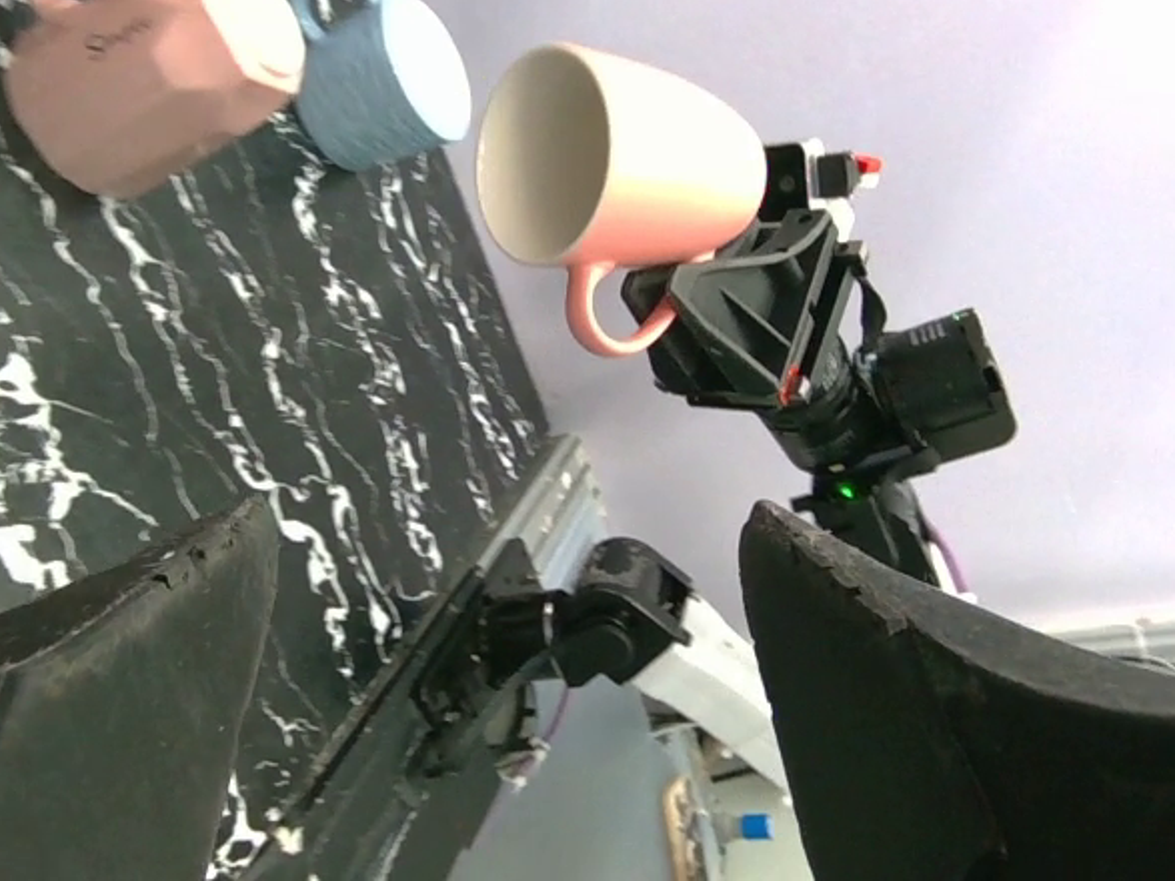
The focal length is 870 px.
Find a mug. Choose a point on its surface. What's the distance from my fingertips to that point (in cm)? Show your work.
Where the fingertips would meet: at (505, 512), depth ≈ 14.9 cm
Mug: at (155, 65), depth ≈ 35.0 cm
Ahead = object depth − fingertip depth = 35.0 − 14.9 = 20.1 cm
Right of the fingertips ≈ -14.6 cm
Down from the fingertips ≈ -15.8 cm
Straight-line distance = √(ahead² + right² + down²) = √(20.1² + (-14.6)² + (-15.8)²) = 29.4 cm
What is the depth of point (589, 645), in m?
0.548
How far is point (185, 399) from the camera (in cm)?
42.8
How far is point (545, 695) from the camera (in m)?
0.699
